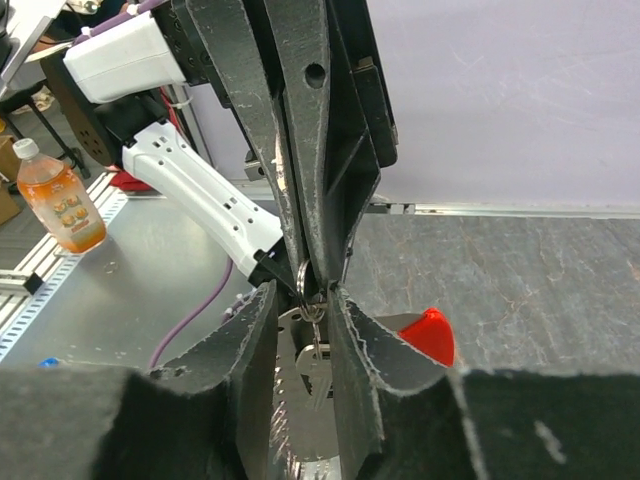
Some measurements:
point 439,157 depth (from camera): 714 mm
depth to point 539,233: 626 mm
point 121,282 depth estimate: 680 mm
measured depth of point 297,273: 156 mm
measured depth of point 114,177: 902 mm
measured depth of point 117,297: 657 mm
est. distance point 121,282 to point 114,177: 322 mm
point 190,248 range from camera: 713 mm
